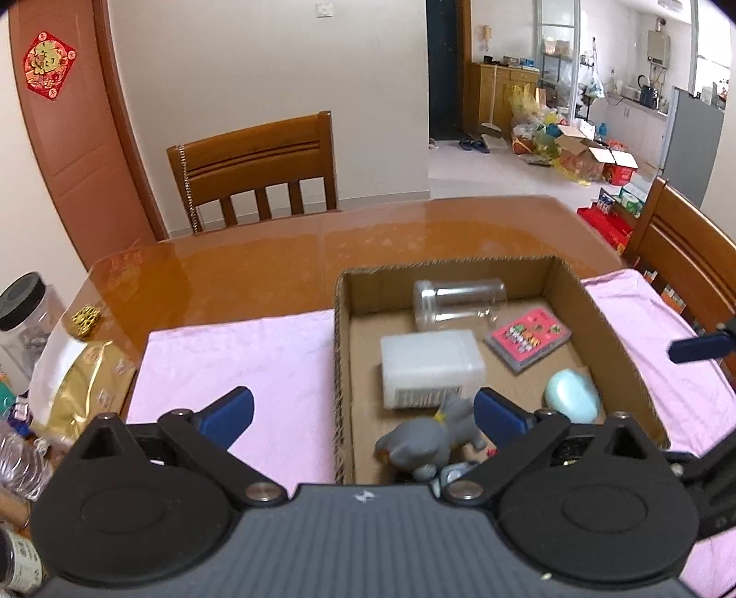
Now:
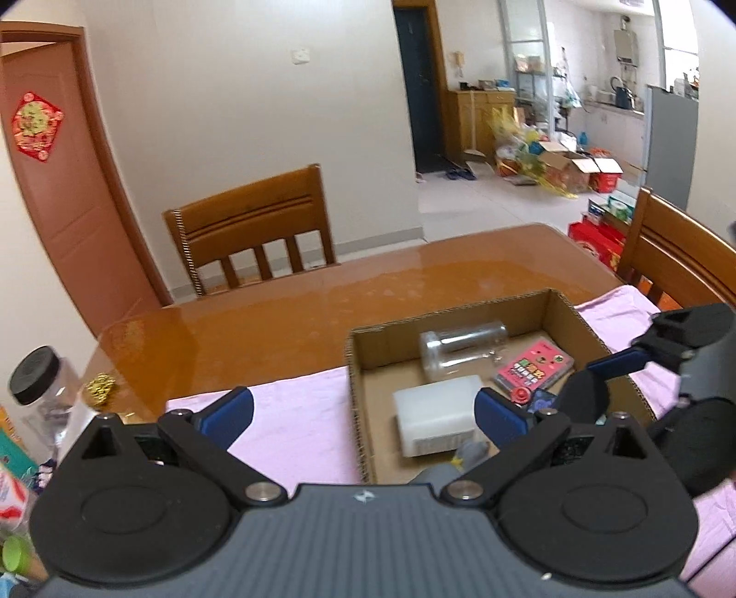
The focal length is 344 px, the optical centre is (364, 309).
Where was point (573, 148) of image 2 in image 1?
[591, 136]
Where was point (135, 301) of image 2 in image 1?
[133, 242]
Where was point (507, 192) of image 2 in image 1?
[519, 169]
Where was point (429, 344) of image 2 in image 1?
[423, 293]
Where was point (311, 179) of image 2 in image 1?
[321, 126]
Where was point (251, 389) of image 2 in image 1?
[235, 325]
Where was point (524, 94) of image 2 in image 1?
[548, 77]
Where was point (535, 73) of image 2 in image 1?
[562, 58]
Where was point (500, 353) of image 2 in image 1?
[495, 313]
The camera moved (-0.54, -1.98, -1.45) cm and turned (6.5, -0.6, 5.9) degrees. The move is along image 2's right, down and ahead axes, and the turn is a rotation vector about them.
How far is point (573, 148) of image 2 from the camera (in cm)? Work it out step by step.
Same point in image 1: (591, 136)
Lens distortion: too large to triangulate
Estimated depth ~ 283.3 cm
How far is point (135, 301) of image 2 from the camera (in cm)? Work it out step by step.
Same point in image 1: (133, 242)
Lens distortion: too large to triangulate
Estimated depth ~ 171.0 cm
